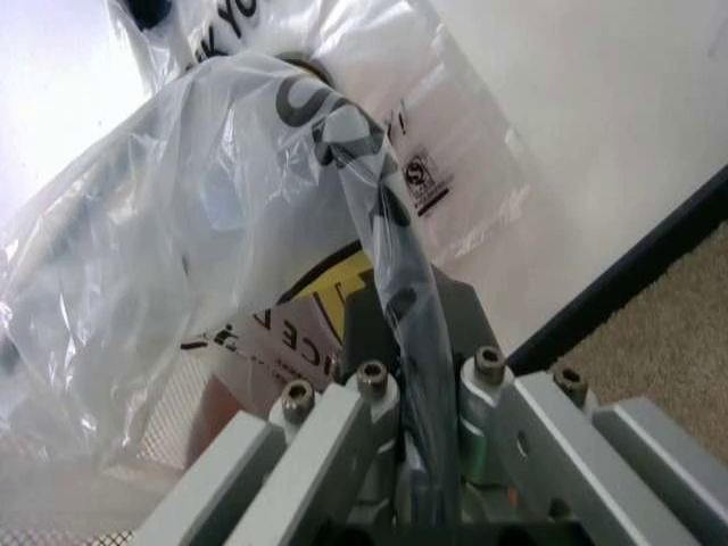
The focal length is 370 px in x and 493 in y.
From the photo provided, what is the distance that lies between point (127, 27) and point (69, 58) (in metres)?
0.07

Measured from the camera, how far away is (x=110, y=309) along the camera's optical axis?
161 millimetres

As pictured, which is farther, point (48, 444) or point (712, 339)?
point (712, 339)

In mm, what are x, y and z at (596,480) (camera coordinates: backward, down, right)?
(-61, 26, 39)

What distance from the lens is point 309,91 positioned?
11.6cm

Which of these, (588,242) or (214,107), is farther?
(588,242)

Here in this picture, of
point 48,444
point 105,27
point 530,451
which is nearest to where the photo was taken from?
point 530,451

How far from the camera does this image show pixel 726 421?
35.8 cm

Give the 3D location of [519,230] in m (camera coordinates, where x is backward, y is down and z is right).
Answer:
(-0.415, -0.037, 0.178)

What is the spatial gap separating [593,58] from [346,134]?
0.35m

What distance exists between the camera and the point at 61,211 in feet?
0.51

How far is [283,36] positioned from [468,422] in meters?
0.30

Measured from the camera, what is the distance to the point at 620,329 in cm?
46.3

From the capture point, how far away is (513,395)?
82 millimetres

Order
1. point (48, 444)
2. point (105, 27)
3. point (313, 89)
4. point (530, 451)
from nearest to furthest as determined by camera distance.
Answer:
point (530, 451)
point (313, 89)
point (48, 444)
point (105, 27)

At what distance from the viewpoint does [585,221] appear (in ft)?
1.36

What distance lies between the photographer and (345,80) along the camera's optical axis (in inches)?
12.84

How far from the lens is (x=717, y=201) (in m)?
0.39

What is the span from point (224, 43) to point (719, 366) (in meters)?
0.55

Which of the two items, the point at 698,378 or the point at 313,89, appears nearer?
the point at 313,89

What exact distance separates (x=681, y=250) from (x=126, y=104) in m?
0.58

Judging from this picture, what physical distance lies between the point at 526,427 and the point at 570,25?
36.0 centimetres

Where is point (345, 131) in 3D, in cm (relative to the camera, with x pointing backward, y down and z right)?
(-10.7, -3.1, -0.5)
